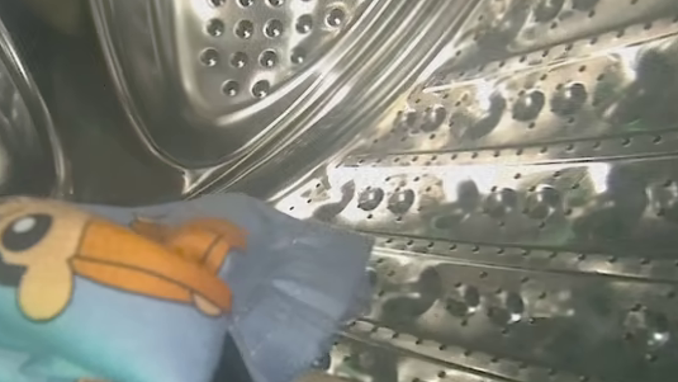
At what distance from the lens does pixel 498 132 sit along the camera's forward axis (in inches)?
12.35

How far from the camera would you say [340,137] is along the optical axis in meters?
0.352

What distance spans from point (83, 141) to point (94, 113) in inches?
0.66

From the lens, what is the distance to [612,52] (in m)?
0.293

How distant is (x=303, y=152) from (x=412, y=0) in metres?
0.092

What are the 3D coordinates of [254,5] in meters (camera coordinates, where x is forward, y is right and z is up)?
(0.316, -0.042, 0.090)

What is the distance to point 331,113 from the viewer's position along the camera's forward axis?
1.147 feet

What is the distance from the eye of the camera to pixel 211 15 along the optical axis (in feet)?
1.009

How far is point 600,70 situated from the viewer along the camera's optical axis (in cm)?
29.4

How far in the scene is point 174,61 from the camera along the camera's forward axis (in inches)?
12.15

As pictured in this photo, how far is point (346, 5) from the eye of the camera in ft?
1.097

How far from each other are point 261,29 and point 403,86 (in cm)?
7.9

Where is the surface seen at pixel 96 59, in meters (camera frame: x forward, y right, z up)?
(0.288, -0.113, 0.063)

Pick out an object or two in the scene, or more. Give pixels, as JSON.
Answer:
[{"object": "light-blue cartoon-print garment", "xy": [100, 296]}]
